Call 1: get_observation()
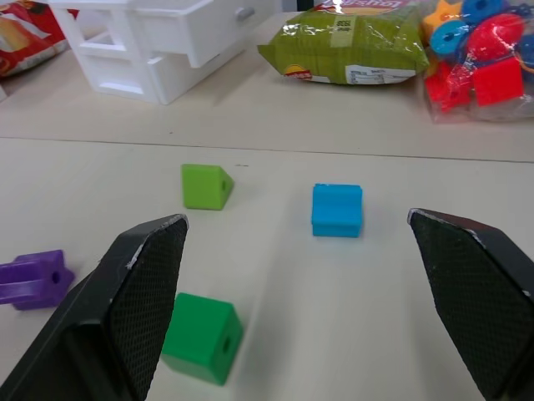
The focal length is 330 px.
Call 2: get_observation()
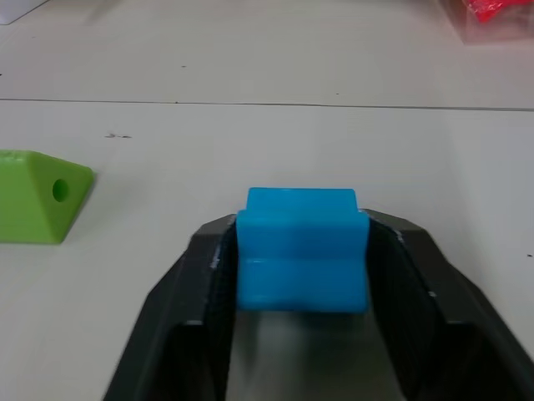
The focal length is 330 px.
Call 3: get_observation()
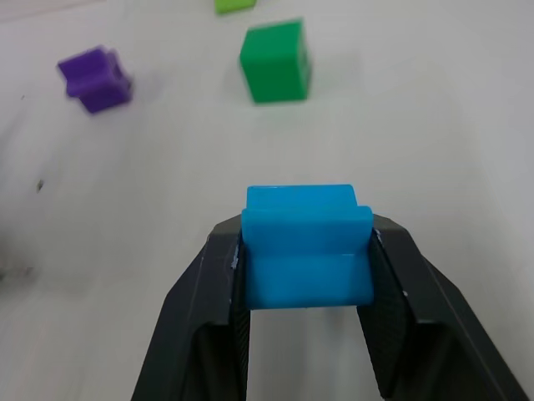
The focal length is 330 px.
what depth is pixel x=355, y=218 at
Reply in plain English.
75 millimeters.
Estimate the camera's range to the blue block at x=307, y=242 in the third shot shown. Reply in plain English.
About 77 millimeters from the camera.
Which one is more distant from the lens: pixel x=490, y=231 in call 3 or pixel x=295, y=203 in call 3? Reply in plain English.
Pixel x=490, y=231 in call 3 is farther.
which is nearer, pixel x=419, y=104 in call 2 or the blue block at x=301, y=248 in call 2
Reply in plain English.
The blue block at x=301, y=248 in call 2 is nearer the lens.
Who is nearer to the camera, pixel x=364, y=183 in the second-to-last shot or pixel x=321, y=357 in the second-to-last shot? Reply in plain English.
Pixel x=321, y=357 in the second-to-last shot is nearer.
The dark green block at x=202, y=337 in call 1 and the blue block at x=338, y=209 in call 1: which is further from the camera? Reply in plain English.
Probably the blue block.
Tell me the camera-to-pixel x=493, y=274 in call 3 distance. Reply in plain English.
Around 100 millimeters.
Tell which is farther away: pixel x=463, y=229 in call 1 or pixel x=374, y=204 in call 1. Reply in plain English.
Pixel x=374, y=204 in call 1 is further away.
